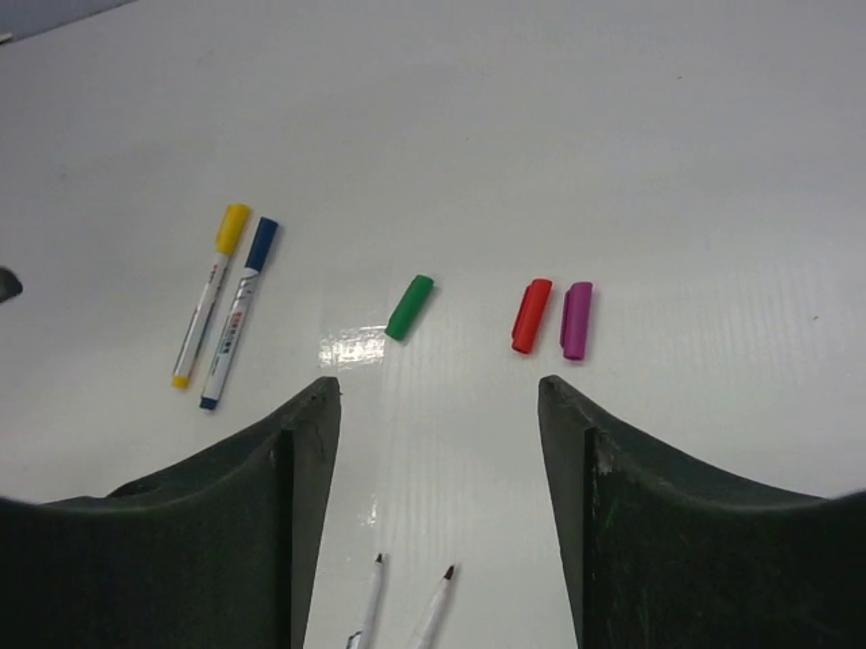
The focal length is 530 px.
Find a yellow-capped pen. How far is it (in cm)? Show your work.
Location: (236, 217)
Edges: (175, 387), (240, 204)
Size in the image = sqrt((240 - 175)^2 + (387 - 204)^2) = 194 px
Physical size: about 13.9 cm
Depth = focal length * physical size / size in the image = 530 * 13.9 / 194 = 38.0 cm
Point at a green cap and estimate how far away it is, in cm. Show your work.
Location: (413, 300)
Edges: (391, 337), (426, 276)
Size in the image = sqrt((426 - 391)^2 + (337 - 276)^2) = 70 px
Physical size: about 4.2 cm
Depth = focal length * physical size / size in the image = 530 * 4.2 / 70 = 31.8 cm
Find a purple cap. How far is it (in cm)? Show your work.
Location: (575, 314)
Edges: (571, 359), (579, 282)
Size in the image = sqrt((579 - 571)^2 + (359 - 282)^2) = 77 px
Physical size: about 4.2 cm
Depth = focal length * physical size / size in the image = 530 * 4.2 / 77 = 28.9 cm
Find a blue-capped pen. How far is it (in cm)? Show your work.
Location: (265, 230)
Edges: (206, 409), (270, 219)
Size in the image = sqrt((270 - 206)^2 + (409 - 219)^2) = 200 px
Physical size: about 13.8 cm
Depth = focal length * physical size / size in the image = 530 * 13.8 / 200 = 36.6 cm
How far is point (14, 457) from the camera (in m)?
0.40
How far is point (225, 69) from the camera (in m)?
0.47
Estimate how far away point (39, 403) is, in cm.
40.6
